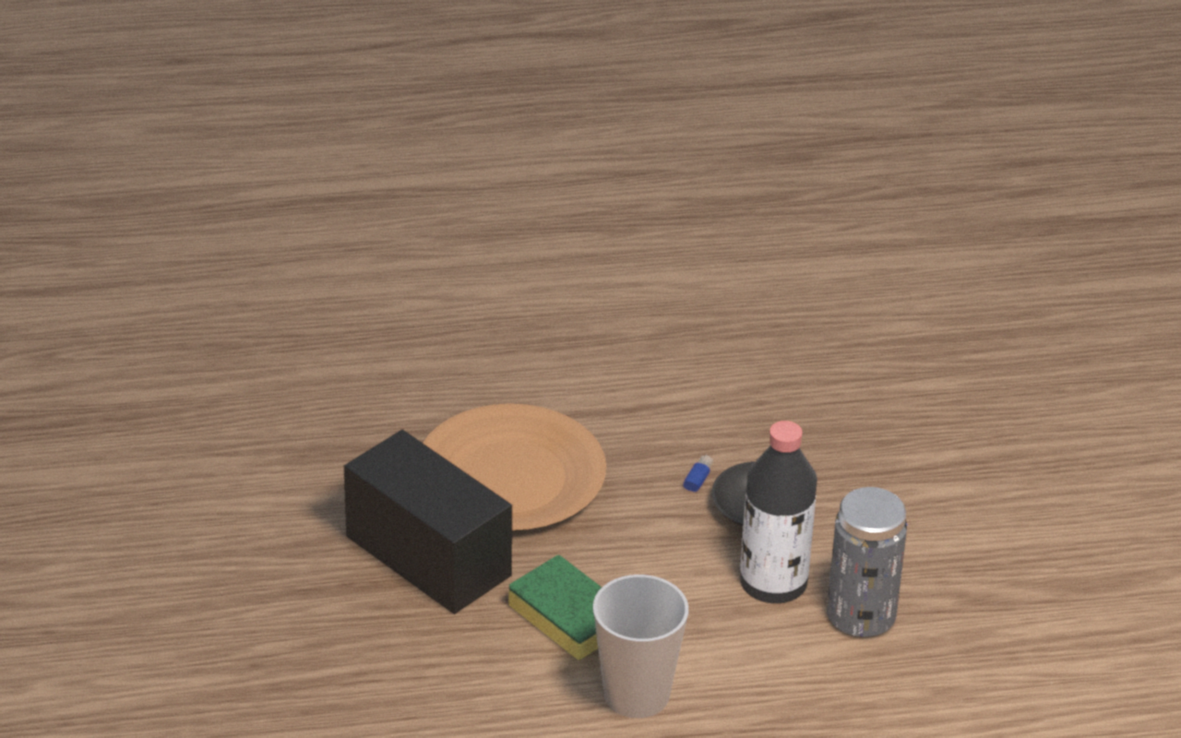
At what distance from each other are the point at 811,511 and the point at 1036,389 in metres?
0.424

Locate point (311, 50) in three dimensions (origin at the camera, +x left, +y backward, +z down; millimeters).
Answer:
(336, -3721, -384)

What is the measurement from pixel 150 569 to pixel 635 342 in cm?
60.1

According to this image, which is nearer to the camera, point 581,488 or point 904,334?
point 581,488

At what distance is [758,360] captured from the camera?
10.785 ft

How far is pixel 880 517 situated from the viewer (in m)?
2.891

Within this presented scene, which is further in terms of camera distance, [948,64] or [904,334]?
[948,64]

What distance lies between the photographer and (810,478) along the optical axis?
292.6 cm

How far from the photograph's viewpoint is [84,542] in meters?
3.046

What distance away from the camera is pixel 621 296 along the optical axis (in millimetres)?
3366

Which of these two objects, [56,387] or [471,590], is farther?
[56,387]

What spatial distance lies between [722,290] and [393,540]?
0.568m

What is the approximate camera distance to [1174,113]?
3.659 meters

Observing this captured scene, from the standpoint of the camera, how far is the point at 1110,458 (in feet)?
10.427

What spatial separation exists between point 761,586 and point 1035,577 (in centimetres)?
27.6

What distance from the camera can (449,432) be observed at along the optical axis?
10.376 feet

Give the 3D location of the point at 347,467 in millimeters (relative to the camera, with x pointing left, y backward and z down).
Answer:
(236, -2997, 95)
